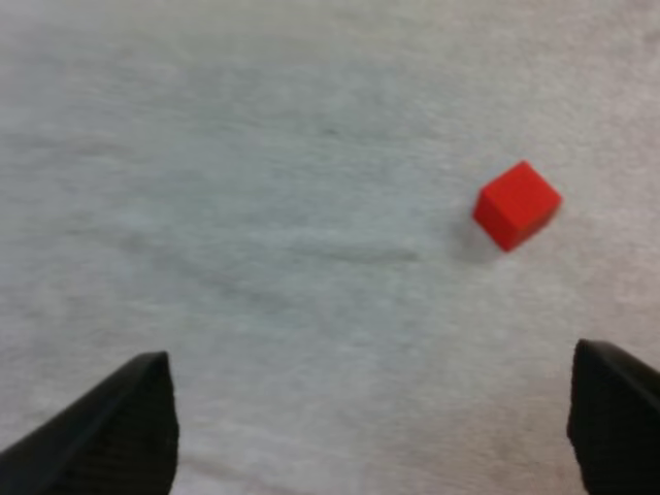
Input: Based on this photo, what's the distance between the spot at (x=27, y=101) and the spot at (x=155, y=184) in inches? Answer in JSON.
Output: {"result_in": 5.6}
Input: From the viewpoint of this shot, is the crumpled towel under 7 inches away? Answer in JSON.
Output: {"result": null}
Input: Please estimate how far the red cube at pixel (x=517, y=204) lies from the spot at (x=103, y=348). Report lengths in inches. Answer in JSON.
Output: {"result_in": 11.7}
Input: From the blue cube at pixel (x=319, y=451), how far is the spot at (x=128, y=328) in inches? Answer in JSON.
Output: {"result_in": null}
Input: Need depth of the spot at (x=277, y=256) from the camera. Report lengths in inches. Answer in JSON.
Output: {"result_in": 17.9}
